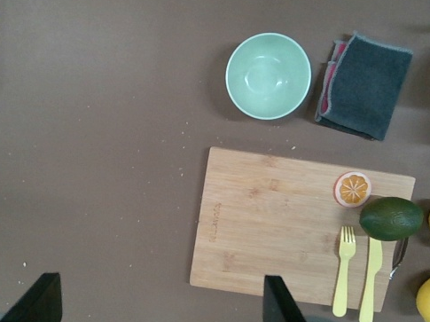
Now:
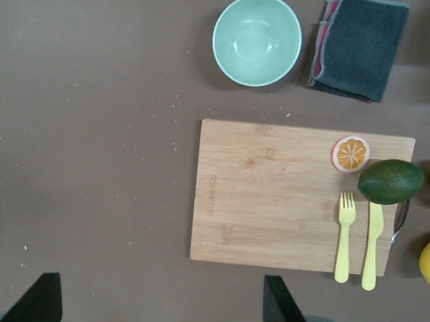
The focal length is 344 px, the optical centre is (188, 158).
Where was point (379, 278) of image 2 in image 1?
[376, 313]
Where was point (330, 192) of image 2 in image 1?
[331, 225]
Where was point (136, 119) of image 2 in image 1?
[145, 143]
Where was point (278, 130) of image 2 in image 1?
[284, 162]
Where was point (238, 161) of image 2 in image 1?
[243, 189]
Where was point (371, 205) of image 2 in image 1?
[371, 240]
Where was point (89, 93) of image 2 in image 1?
[101, 115]
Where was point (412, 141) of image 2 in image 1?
[412, 180]
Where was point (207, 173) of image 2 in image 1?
[212, 200]
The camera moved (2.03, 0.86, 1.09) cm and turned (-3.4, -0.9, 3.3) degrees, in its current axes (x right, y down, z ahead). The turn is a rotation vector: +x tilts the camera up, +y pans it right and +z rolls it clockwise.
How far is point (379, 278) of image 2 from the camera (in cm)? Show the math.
In image 1: (376, 313)
Lens distortion: small
Corrected for the turn = (376, 313) rotated by (3.4, 0.9, -3.3) degrees = (386, 279)
Shift in x = 386 - 379 = 7 px, too small to triangulate
Estimated depth ~ 58.3 cm
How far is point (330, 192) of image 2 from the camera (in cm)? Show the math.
In image 1: (331, 225)
Lens distortion: small
Corrected for the turn = (331, 225) rotated by (3.4, 0.9, -3.3) degrees = (339, 196)
Shift in x = 339 - 330 = 9 px, too small to triangulate
Estimated depth ~ 53.9 cm
